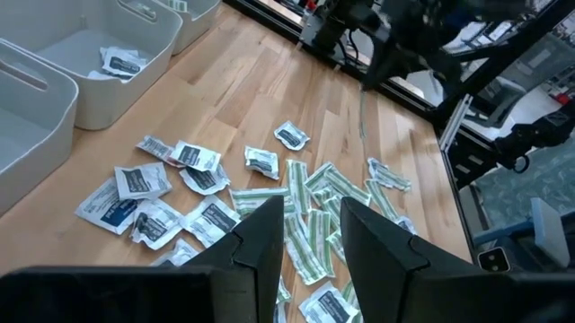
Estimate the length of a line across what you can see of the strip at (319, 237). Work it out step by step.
Actual size ≈ 7.2 cm
Edges: (317, 210), (322, 265)
Apparent size = sqrt((322 - 317)^2 + (265 - 210)^2) = 55 px
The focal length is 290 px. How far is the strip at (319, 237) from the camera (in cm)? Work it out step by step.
Distance = focal length * actual size / apparent size = 290 * 7.2 / 55 = 38.0 cm
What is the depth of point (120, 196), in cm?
28.0
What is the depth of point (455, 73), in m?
0.388
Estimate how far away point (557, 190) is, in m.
2.034
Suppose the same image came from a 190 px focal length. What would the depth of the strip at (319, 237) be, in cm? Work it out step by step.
Distance = focal length * actual size / apparent size = 190 * 7.2 / 55 = 24.9 cm
